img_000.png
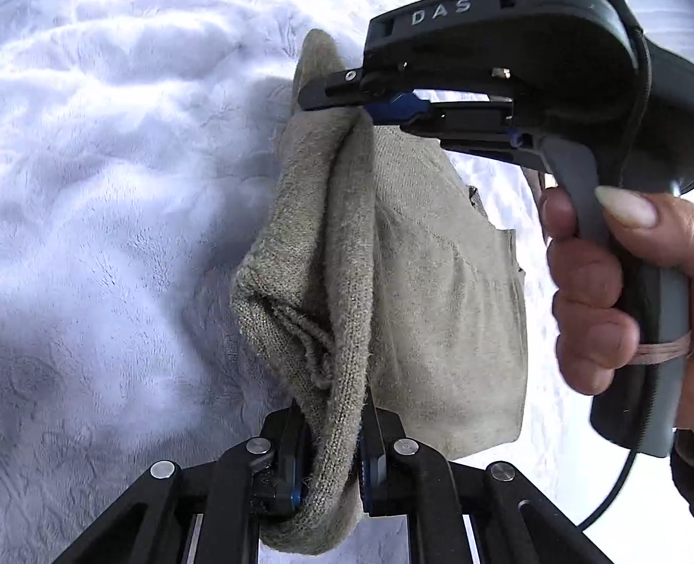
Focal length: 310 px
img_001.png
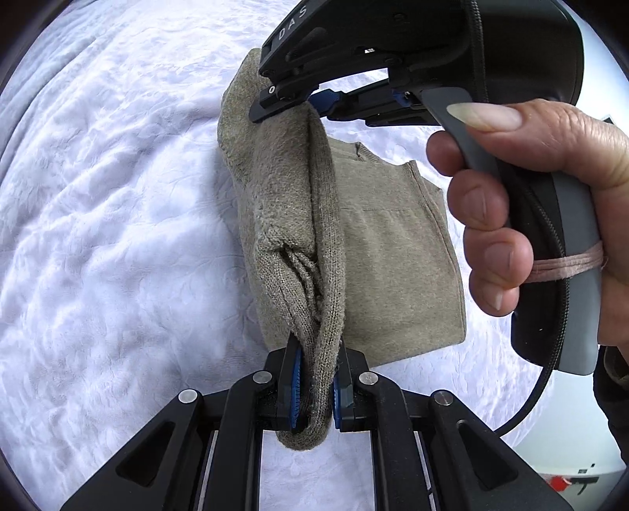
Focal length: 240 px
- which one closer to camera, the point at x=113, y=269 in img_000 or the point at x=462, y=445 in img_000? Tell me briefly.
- That's the point at x=113, y=269 in img_000.
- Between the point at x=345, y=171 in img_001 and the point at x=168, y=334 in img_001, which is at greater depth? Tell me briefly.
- The point at x=345, y=171 in img_001 is further.
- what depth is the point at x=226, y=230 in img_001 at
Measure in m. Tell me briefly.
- About 0.212 m from the camera.
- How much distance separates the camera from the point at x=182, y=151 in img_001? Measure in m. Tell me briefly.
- Roughly 0.215 m.
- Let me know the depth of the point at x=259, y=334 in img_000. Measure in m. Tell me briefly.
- Depth: 0.094 m.
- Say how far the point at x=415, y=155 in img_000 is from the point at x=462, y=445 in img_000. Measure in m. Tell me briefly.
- Roughly 0.234 m.
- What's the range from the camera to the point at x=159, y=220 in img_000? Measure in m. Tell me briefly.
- 0.098 m from the camera.
